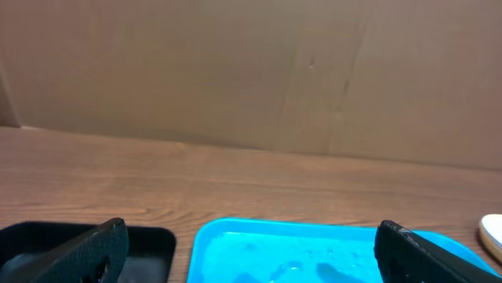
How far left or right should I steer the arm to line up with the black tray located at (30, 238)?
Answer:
Left: 25.0 cm
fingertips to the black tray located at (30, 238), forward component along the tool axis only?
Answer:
13.7 cm
